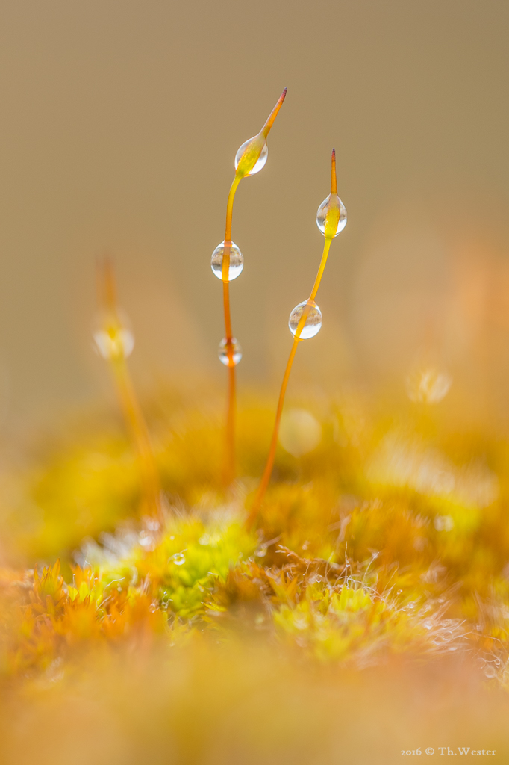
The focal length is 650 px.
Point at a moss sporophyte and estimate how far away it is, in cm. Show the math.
Location: (235, 265)
Edge pixels: (226, 482), (284, 91)
Apparent size = sqrt((284 - 226)^2 + (482 - 91)^2) = 395 px
Actual size ≈ 1.5 cm
Distance from the camera = focal length * actual size / apparent size = 650 * 1.5 / 395 = 2.5 cm
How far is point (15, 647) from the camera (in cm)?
2.0
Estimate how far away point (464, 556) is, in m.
0.03
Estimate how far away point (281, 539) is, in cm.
2.4
